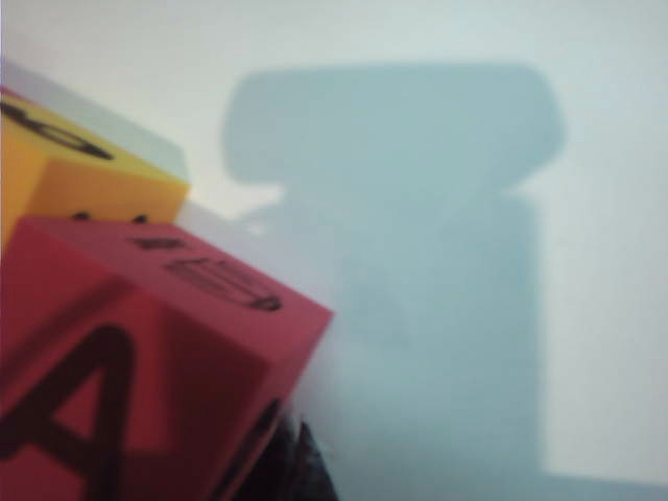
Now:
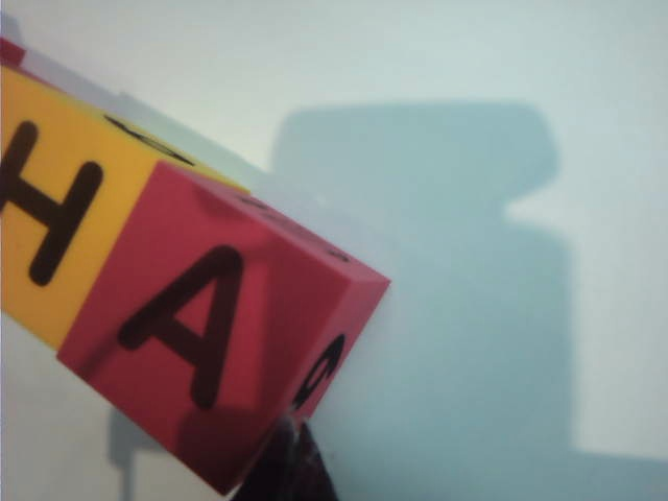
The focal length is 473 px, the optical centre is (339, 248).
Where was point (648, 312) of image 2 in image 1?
[634, 266]
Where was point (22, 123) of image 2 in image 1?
out of view
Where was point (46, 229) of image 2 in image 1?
out of view
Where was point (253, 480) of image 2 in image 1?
on the gripper
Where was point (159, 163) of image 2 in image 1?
moved
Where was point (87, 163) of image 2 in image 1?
out of view
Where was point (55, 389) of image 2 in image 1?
out of view
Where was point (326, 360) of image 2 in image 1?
moved
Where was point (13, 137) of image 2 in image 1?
out of view
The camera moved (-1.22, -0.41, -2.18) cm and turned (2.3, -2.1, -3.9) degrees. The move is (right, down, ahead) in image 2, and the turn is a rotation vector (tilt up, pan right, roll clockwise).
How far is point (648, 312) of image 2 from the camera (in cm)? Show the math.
In image 1: (634, 266)
Lens distortion: small
Corrected for the turn = (634, 266) rotated by (-2.3, 2.1, 3.9) degrees = (657, 307)
Shift in x = 657 - 648 = 9 px, too small to triangulate
Depth ≈ 12.7 cm
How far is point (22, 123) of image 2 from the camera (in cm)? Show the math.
In image 1: out of view, so can't triangulate
Depth ≈ 10.4 cm
